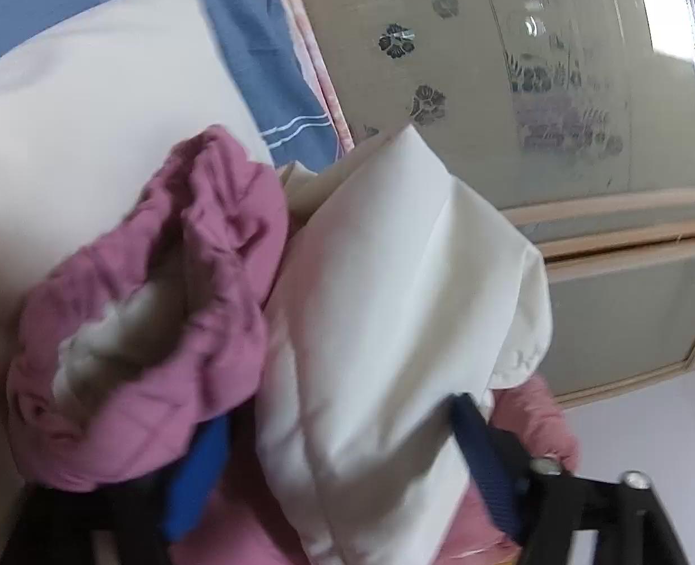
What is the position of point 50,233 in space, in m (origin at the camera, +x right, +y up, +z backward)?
(-0.086, 0.016, -0.071)

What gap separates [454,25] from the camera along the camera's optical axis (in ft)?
1.832

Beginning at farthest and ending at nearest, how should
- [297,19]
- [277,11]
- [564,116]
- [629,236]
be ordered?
[629,236]
[564,116]
[297,19]
[277,11]

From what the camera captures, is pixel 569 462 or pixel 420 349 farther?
pixel 569 462

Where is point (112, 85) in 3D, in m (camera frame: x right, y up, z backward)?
(-0.087, 0.076, -0.091)

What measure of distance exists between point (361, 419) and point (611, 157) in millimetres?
972

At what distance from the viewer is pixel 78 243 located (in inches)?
3.30

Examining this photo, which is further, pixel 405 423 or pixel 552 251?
pixel 552 251

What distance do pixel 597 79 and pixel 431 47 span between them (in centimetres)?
41.9

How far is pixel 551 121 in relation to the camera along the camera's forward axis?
2.142 ft

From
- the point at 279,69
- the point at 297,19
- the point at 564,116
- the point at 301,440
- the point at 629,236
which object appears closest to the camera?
the point at 301,440

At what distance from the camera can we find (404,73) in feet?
2.120

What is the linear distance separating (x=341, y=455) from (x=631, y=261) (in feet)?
3.905

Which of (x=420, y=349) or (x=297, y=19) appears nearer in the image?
(x=420, y=349)

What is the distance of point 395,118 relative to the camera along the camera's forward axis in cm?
71.5

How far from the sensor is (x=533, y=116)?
0.657 meters

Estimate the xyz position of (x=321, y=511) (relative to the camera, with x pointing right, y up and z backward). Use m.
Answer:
(-0.007, -0.067, -0.086)

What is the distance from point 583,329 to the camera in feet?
3.390

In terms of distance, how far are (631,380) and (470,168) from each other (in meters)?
1.365

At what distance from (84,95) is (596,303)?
1.295 meters

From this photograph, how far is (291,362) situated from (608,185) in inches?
39.32

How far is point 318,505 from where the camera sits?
86 millimetres

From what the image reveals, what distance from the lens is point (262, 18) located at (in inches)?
11.42
